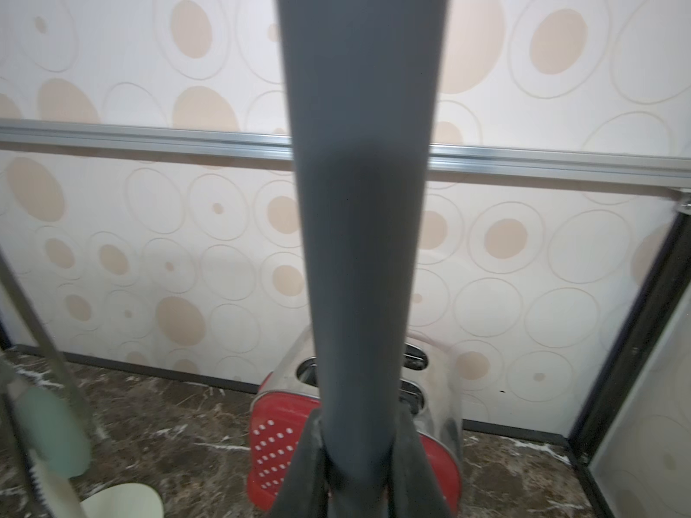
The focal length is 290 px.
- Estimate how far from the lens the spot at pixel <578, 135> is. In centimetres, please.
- ~34.7 cm
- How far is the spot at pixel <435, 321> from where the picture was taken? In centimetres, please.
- ~48.4 cm
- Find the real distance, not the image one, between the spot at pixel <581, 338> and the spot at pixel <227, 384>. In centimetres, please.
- ~63.2 cm
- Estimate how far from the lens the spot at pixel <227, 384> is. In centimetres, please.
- ~58.3 cm
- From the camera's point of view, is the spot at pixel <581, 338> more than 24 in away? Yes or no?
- no
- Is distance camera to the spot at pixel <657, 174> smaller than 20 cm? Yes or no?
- no
